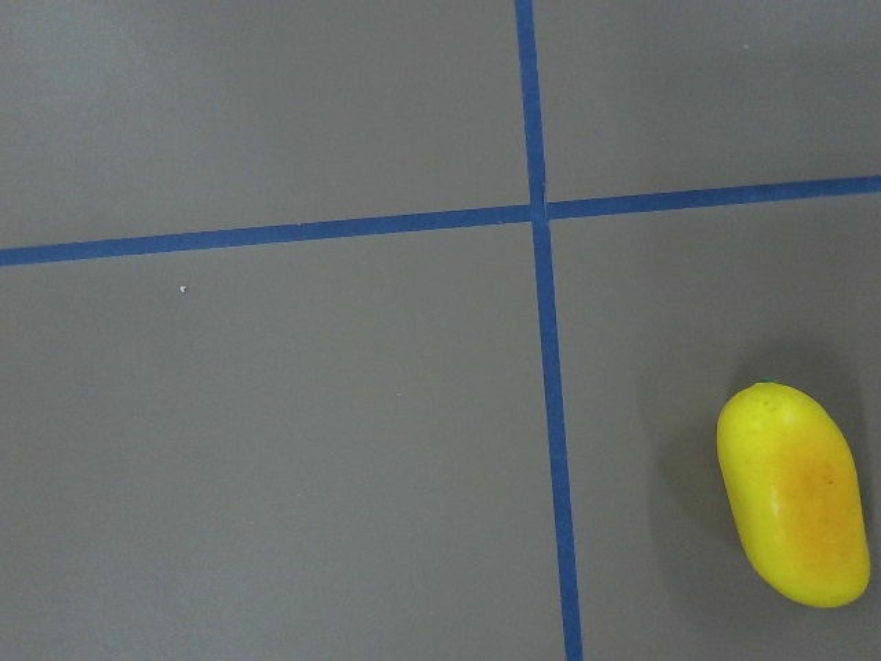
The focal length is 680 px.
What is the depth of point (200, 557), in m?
0.383
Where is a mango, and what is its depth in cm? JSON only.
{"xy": [794, 493], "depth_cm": 32.7}
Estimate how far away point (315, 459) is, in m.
0.383
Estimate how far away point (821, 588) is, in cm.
32.7
